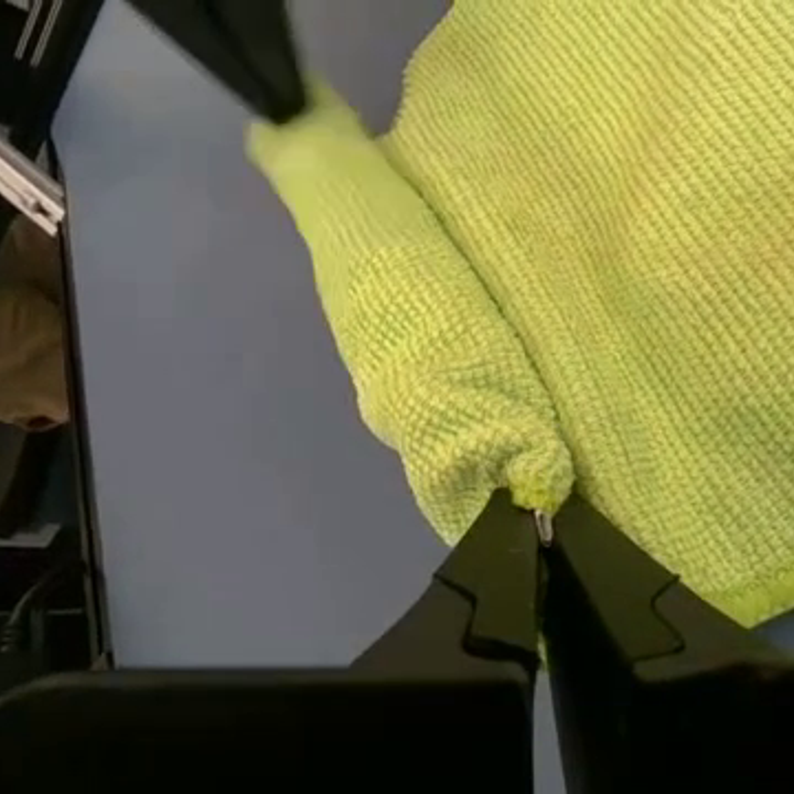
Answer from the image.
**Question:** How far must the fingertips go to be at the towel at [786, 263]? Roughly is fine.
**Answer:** About 6 cm.

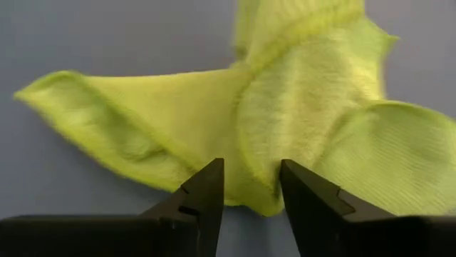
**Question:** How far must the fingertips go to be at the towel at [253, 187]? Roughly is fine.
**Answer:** About 1 cm.

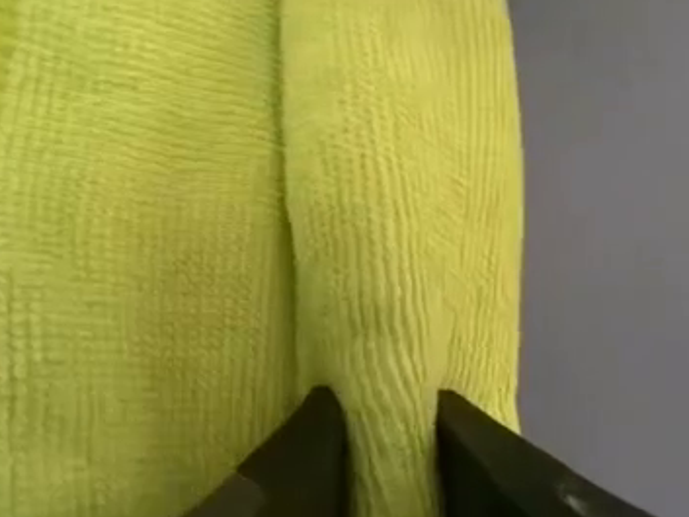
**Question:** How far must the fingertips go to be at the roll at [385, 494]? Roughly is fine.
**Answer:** About 2 cm.

